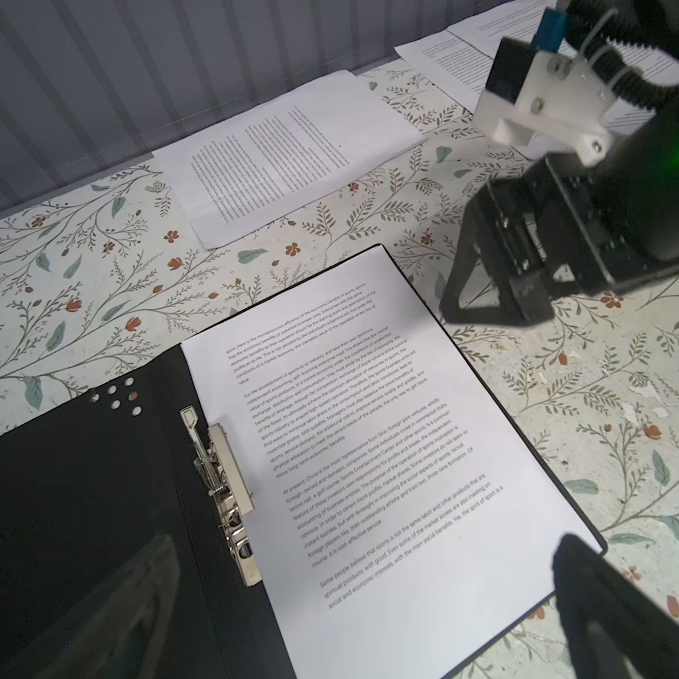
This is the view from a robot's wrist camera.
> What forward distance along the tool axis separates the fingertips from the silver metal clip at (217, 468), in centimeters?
approx. 16.3 cm
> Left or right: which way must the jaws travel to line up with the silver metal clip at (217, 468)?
left
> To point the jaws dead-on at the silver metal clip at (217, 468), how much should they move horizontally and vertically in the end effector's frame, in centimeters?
left 11.0 cm, then down 12.8 cm
